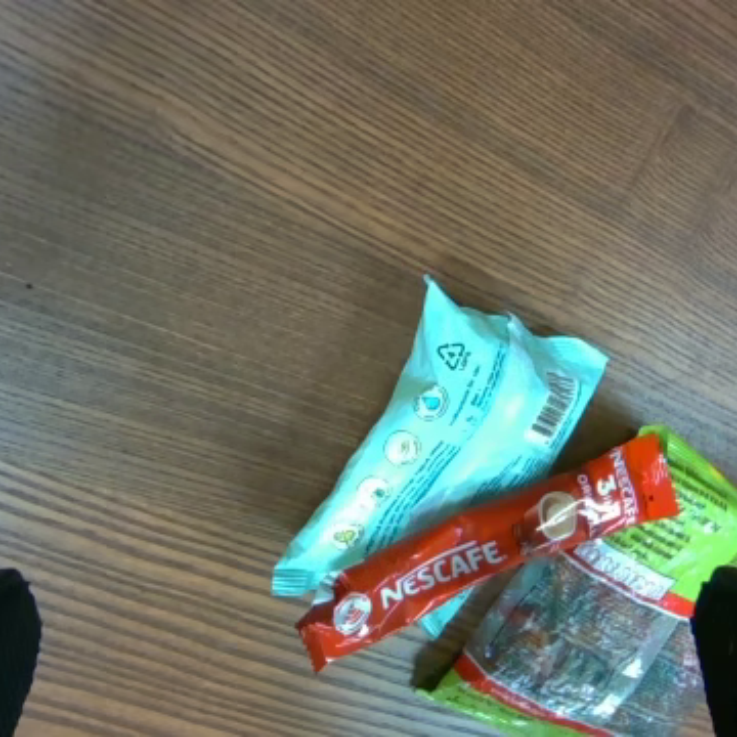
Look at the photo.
Relative to the end effector, the green packet @ [576, 666] falls on the right.
Taken left-right from the claw, the barcode @ [561, 385] is located 7.0 cm right.
The left/right gap between the gripper fingers and the teal packet @ [471, 432] measures 3.6 cm right.
The approach depth from the fingertips to the teal packet @ [471, 432] is about 12.6 cm.
